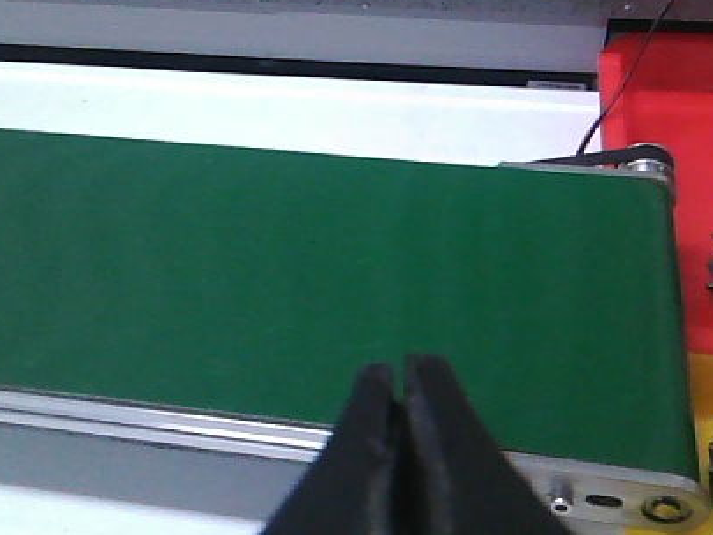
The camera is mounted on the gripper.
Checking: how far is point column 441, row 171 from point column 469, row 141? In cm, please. 13.7 centimetres
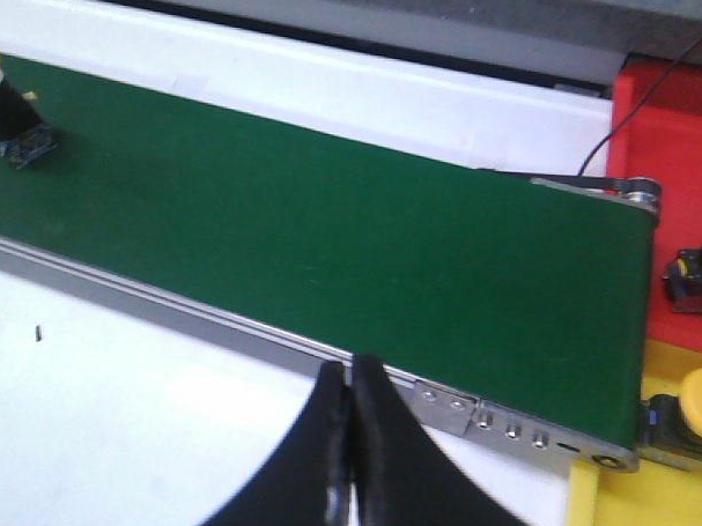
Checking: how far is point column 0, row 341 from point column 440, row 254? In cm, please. 30.9 centimetres
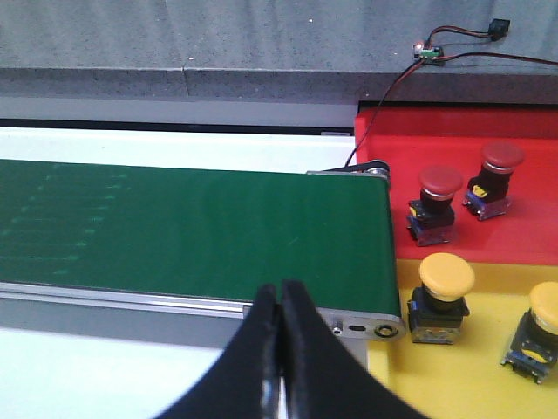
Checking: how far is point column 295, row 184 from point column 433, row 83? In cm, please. 23.4 centimetres
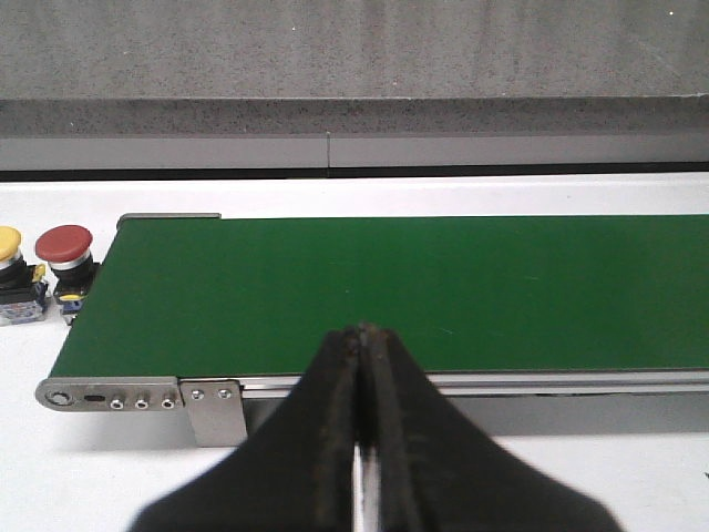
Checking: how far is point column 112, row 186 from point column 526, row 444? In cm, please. 46.9 centimetres
